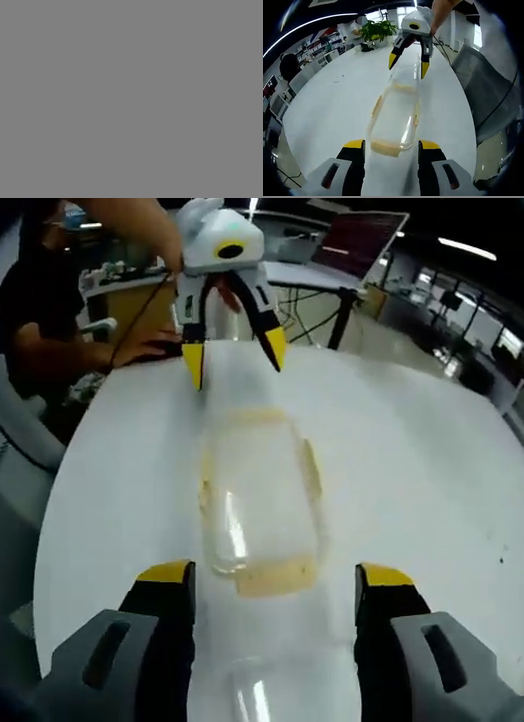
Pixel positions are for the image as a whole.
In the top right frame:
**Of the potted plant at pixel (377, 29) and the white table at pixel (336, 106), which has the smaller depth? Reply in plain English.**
The closer one is the white table.

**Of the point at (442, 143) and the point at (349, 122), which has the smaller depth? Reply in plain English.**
The closer one is the point at (442, 143).

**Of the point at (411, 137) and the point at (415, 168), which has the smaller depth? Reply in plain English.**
The closer one is the point at (415, 168).

